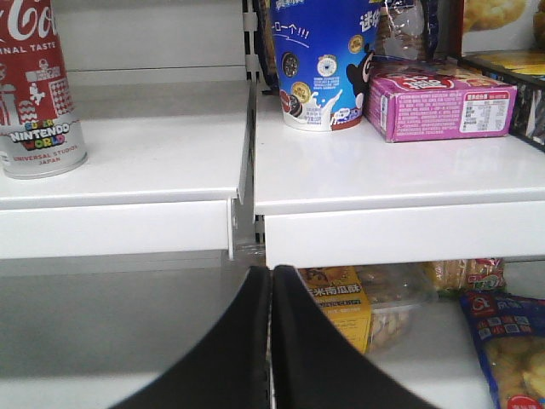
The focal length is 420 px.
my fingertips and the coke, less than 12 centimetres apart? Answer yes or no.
no

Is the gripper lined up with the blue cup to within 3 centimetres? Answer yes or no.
no

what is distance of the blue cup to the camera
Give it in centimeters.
31

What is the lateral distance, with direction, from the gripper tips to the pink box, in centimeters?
12 to the right

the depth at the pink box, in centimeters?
29

